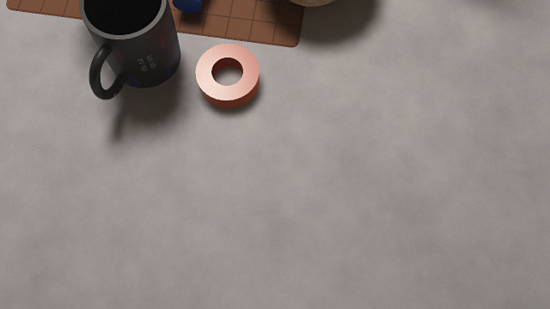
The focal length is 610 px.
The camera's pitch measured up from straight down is 20 degrees.
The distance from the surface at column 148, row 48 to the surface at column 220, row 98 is 8.7 cm.
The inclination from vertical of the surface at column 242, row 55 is 90 degrees.
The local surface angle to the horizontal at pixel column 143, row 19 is 87 degrees.
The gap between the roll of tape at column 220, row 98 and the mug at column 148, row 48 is 2.2 cm.
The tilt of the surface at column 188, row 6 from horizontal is 90 degrees.
